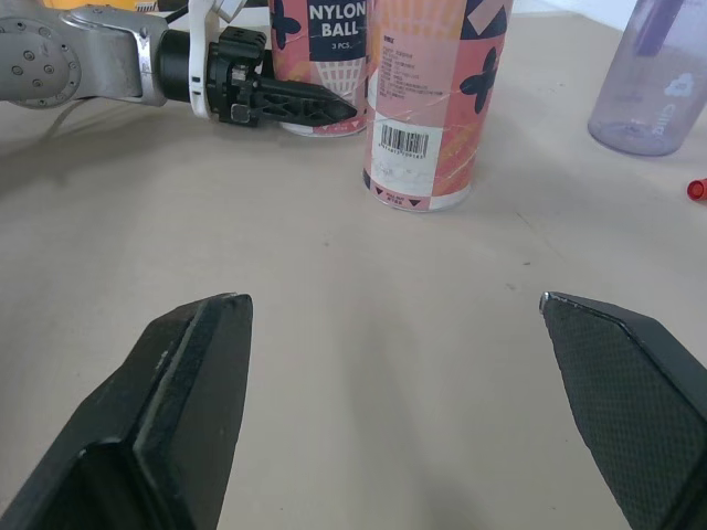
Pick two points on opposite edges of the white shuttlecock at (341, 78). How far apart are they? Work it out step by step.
Real span ≈ 2.4 cm
Edges: (340, 61), (344, 97)
Span in pixels = √((344 − 340)² + (97 − 61)²) = 36 px
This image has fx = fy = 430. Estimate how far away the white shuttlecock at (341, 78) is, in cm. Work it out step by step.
Distance = focal length × real span / span in pixels = 430 × 2.4 / 36 = 28.7 cm
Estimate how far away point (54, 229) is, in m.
0.231
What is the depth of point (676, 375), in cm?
6.4
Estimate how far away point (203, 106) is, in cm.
30.1
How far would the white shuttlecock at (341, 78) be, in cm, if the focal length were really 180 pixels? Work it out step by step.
Distance = focal length × real span / span in pixels = 180 × 2.4 / 36 = 12.0 cm
